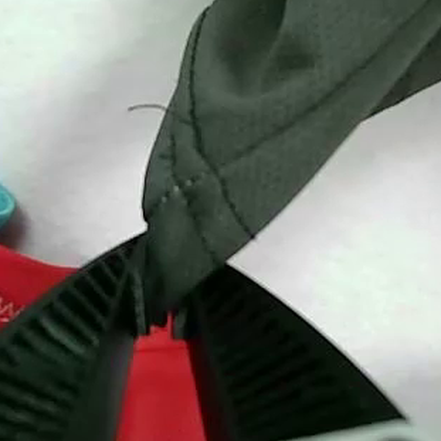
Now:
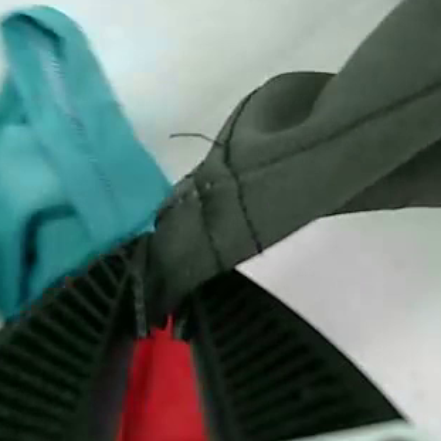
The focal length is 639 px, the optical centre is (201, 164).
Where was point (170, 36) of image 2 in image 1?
out of view
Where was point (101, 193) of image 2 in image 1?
out of view
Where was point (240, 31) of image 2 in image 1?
out of view
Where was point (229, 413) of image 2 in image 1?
on the gripper
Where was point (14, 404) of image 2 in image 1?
on the gripper
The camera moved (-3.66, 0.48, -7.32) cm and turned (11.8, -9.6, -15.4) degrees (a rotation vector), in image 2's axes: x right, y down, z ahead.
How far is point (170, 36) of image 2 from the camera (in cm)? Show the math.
Match in image 1: out of view, so can't triangulate
Estimated depth ≈ 26.0 cm
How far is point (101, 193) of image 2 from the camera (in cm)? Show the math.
Match in image 1: out of view, so can't triangulate
Estimated depth ≈ 24.5 cm
